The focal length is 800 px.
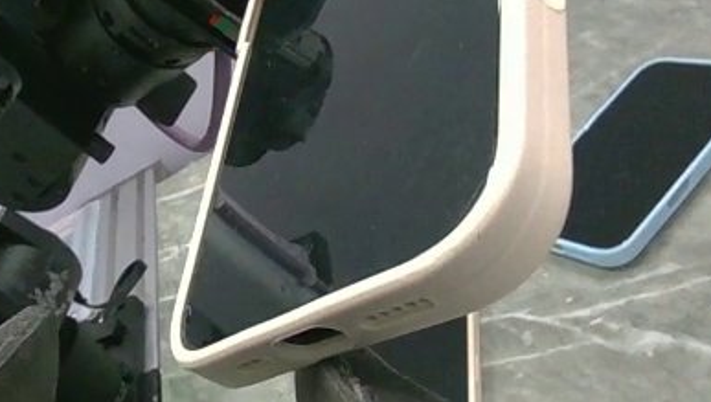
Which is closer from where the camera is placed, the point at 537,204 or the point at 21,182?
the point at 537,204

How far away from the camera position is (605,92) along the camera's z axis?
53.9cm

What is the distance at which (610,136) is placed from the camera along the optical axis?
1.595 ft

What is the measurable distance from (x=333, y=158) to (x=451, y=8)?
0.03 m

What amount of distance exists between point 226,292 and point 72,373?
1.255 ft

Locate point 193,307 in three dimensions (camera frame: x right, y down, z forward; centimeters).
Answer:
(-2.7, 1.8, 13.0)

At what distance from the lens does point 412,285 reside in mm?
97

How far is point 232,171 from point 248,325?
3.8cm

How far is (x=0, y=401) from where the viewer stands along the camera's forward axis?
9.8 centimetres

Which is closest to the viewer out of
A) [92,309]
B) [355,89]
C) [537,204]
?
[537,204]

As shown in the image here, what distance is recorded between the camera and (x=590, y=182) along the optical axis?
46.6 centimetres

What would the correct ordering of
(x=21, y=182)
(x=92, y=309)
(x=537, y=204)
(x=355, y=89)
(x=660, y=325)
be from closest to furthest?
1. (x=537, y=204)
2. (x=355, y=89)
3. (x=21, y=182)
4. (x=660, y=325)
5. (x=92, y=309)

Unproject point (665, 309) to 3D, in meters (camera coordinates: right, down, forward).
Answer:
(0.140, 0.051, 0.399)

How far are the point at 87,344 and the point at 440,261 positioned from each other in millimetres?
433

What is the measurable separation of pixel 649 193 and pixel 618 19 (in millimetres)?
198

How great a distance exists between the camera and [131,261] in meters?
0.64

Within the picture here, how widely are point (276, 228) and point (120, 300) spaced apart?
489 mm

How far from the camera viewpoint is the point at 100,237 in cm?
69.3

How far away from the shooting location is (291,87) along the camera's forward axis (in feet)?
0.48

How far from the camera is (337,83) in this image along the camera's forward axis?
5.25 inches

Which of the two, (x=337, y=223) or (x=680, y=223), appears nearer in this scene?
(x=337, y=223)

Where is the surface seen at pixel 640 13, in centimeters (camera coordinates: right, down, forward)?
(18.8, -12.7, 58.7)

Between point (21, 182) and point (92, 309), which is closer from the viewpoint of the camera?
point (21, 182)
